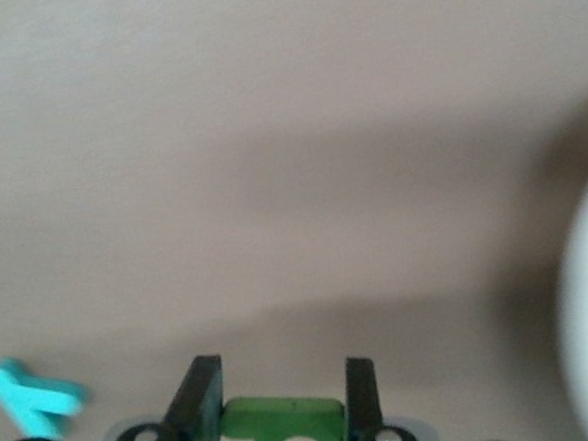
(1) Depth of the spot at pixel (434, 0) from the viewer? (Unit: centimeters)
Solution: Its depth is about 19.6 cm.
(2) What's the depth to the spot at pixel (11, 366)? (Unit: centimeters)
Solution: 22.6 cm or so.
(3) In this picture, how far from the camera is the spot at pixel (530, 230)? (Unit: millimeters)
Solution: Depth: 214 mm.
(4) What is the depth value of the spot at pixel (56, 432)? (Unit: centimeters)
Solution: 23.2 cm from the camera.
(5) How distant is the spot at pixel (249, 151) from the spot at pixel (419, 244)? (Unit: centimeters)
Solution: Somewhere around 7.0 cm.
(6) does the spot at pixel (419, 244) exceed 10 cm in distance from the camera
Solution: yes
